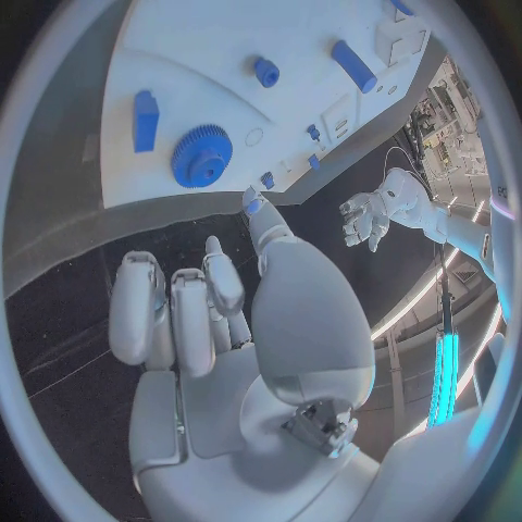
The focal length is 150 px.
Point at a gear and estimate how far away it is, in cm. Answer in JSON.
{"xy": [200, 156], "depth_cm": 10.5}
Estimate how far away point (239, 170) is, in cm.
19.2
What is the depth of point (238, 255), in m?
0.94
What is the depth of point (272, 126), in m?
0.14
